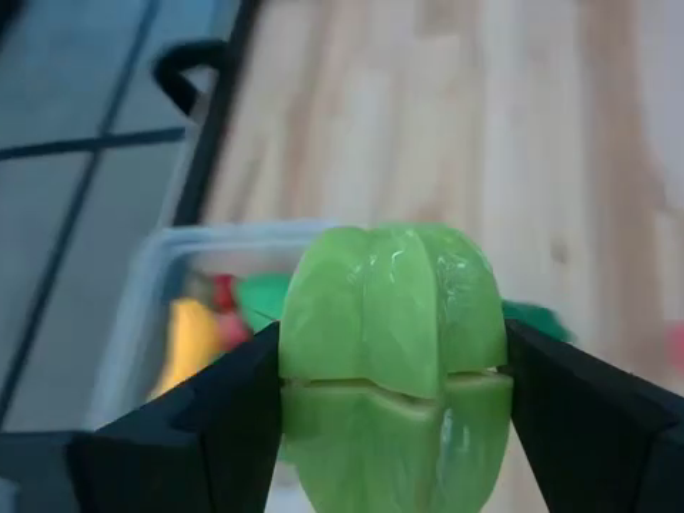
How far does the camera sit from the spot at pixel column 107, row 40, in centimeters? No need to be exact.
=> 232 centimeters
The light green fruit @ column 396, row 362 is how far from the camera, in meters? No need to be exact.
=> 0.08 meters
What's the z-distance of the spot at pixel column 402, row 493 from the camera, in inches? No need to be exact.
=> 3 inches
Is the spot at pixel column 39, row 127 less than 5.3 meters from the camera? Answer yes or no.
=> yes
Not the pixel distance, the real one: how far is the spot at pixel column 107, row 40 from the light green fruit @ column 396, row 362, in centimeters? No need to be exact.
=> 276 centimeters
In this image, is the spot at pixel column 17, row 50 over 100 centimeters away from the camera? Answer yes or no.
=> yes
